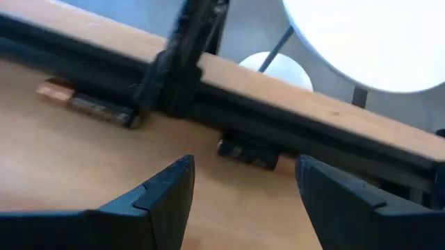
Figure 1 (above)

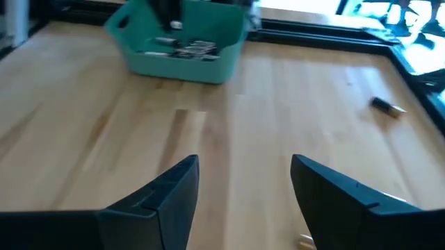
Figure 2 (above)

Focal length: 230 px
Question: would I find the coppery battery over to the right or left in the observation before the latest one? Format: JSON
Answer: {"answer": "left"}

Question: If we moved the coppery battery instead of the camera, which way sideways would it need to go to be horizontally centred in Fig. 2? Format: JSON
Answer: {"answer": "left"}

